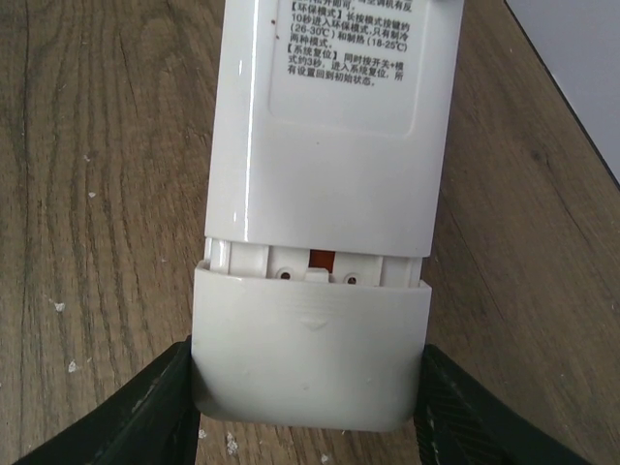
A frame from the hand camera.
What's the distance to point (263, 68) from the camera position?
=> 7.5 centimeters
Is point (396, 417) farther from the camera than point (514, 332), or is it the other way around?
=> Point (514, 332)
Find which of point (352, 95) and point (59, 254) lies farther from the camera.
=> Point (59, 254)
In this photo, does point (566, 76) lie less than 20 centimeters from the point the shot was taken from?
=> No
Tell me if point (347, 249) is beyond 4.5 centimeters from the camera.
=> Yes
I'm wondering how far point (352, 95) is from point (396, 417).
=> 7.1 centimeters
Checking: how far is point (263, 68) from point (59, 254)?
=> 19.3 centimeters
